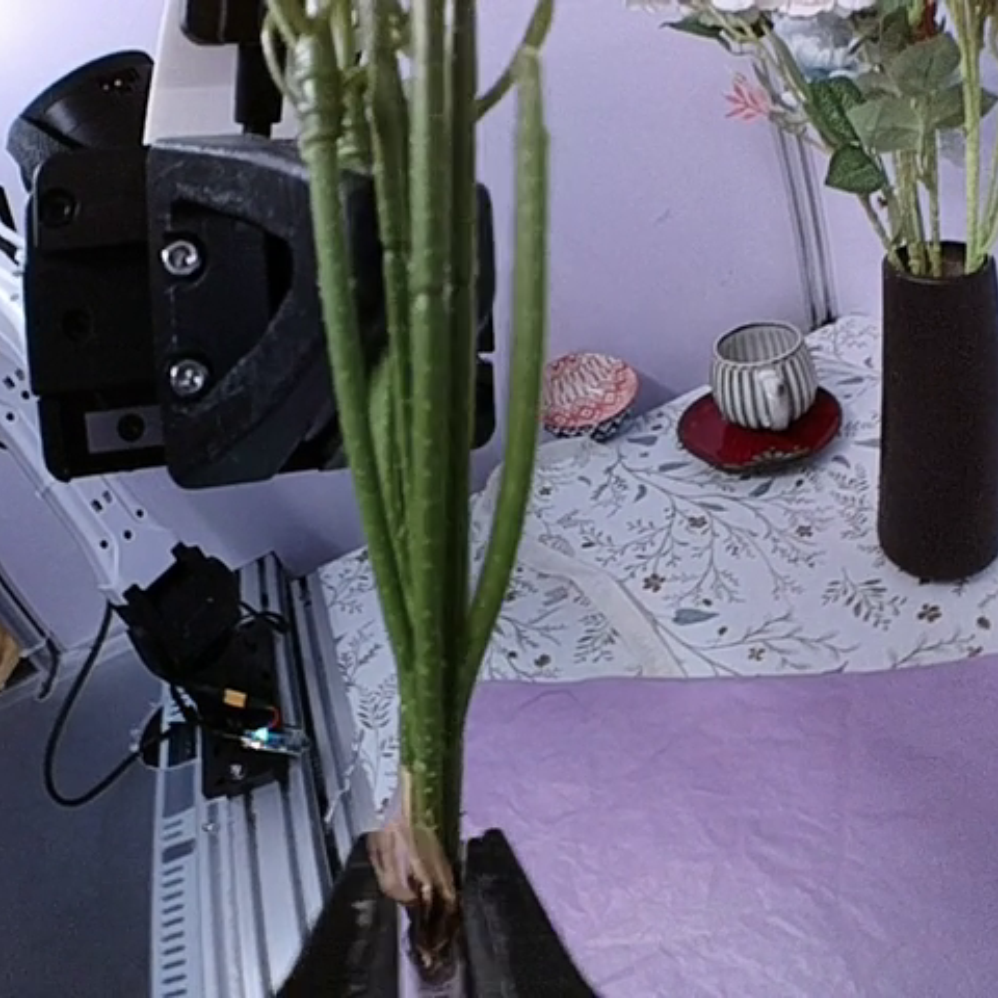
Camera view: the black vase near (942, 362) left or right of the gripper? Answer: right
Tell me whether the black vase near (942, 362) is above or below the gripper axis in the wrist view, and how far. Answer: up 2 centimeters
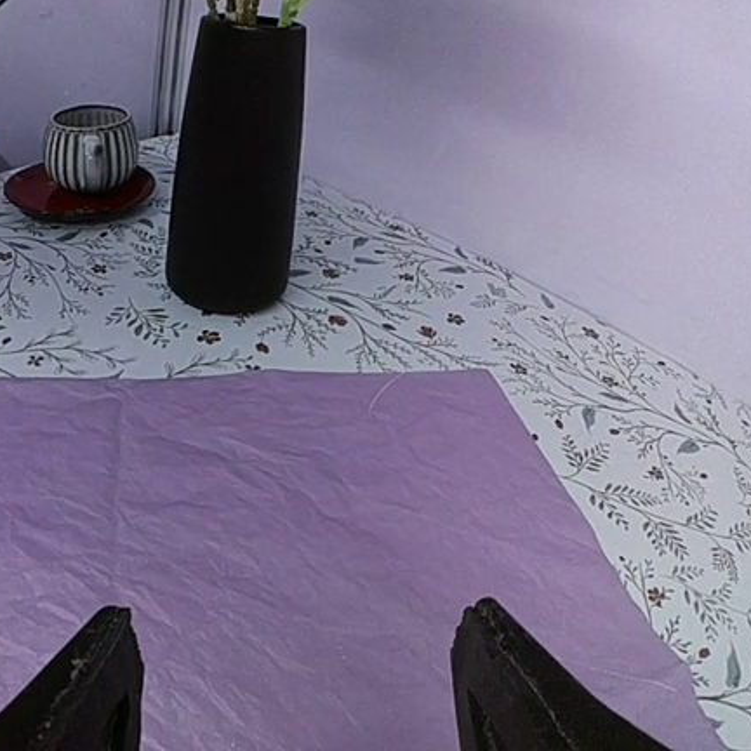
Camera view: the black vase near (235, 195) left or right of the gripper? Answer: left
